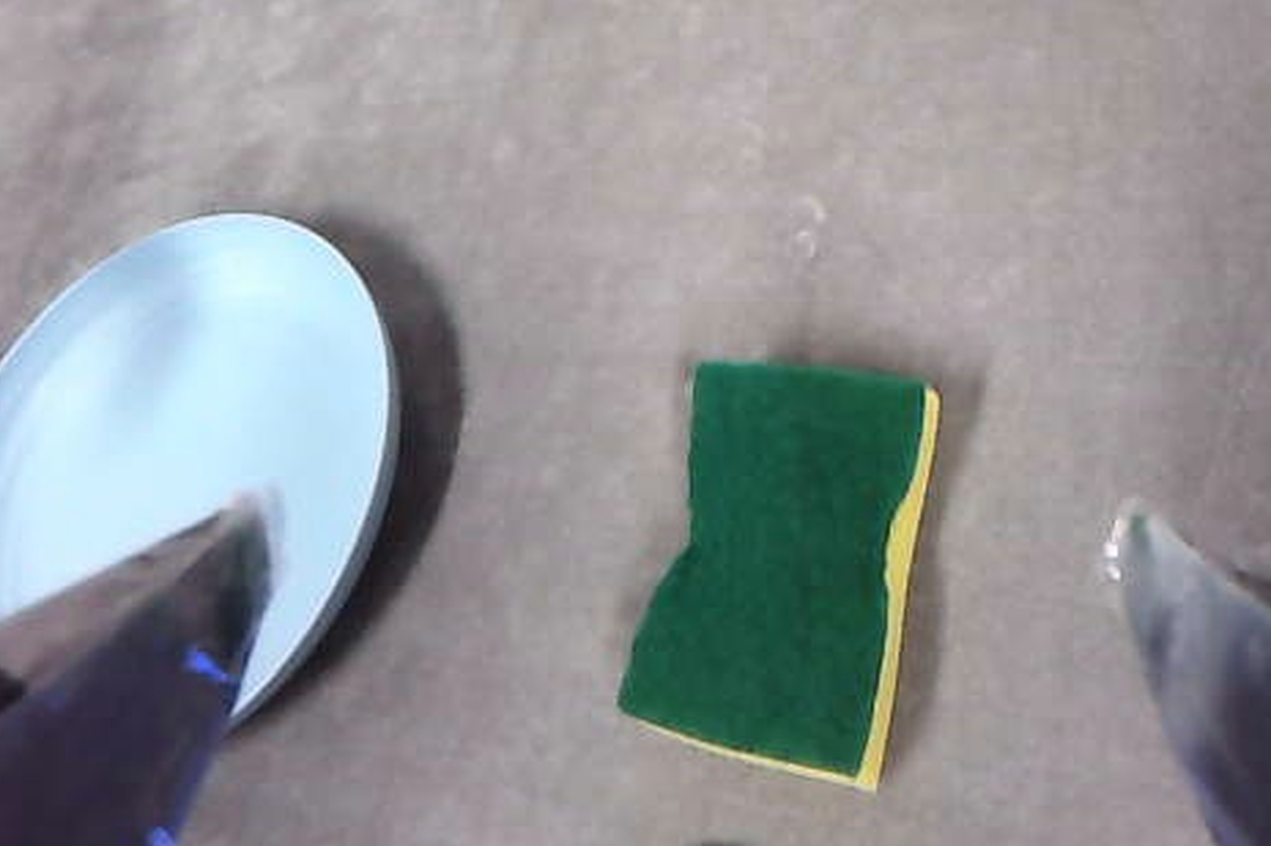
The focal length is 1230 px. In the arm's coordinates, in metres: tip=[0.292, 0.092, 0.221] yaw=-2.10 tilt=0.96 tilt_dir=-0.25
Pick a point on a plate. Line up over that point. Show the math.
Plate: at (162, 450)
Spot straight below the gripper: (998, 821)
Offset right in the picture ~ -0.286 m
Offset up in the picture ~ 0.137 m
Picture right, in the arm's axes = (cos(yaw), sin(yaw)) = (cos(-2.10), sin(-2.10)) = (-0.505, -0.863)
Picture up, in the arm's axes = (-sin(yaw), cos(yaw)) = (0.863, -0.505)
Move = offset right * picture right + offset up * picture up = -0.286 * (-0.505, -0.863) + 0.137 * (0.863, -0.505) = (0.263, 0.178) m
New position = tip + move = (0.292, 0.092) + (0.263, 0.178) = (0.555, 0.270) m
Length of the move = sqrt(0.263**2 + 0.178**2) = 0.318 m
Lined up already (within 0.02 m)? 0.318 >= 0.02, so no
